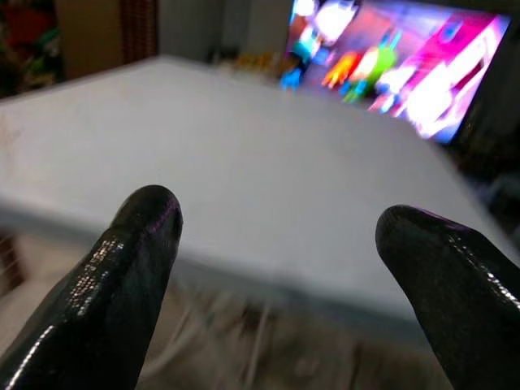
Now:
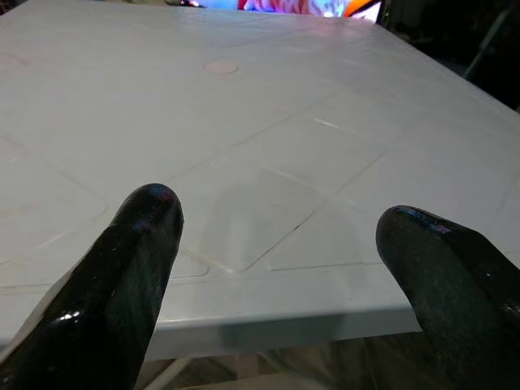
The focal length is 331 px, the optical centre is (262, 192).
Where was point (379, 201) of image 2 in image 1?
[258, 204]
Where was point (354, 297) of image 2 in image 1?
[189, 237]
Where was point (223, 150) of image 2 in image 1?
[188, 155]
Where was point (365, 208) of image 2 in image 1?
[245, 204]
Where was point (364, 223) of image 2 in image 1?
[235, 211]
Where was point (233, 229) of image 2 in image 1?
hidden
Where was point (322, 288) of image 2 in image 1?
hidden
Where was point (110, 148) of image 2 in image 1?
[125, 139]
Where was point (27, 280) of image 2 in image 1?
[37, 181]
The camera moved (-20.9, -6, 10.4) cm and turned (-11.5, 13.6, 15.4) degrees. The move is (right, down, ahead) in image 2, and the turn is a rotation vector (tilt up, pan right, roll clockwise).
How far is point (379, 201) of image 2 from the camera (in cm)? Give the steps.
In image 1: (258, 204)
Lens distortion: small
Corrected for the turn = (258, 204) rotated by (11.5, -13.6, -15.4) degrees = (172, 148)
Disparity in x = 172 − 379 = -207 px
Pixels from centre = 172 − 262 = -90 px
Depth = (focal length × move right − pixels from centre × move ahead) / disparity = (331 × (-20.9) − (-90) × 10.4) / (-207) = (-6917.9 − (-936)) / (-207) = -5981.9 / (-207) = 28.9 cm
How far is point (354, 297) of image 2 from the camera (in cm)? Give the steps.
In image 1: (189, 237)
Lens distortion: small
Corrected for the turn = (189, 237) rotated by (11.5, -13.6, -15.4) degrees = (110, 202)
Disparity in x = 110 − 354 = -244 px
Pixels from centre = 110 − 262 = -152 px
Depth = (focal length × move right − pixels from centre × move ahead) / disparity = (331 × (-20.9) − (-152) × 10.4) / (-244) = (-6917.9 − (-1580.8)) / (-244) = -5337.1 / (-244) = 21.9 cm
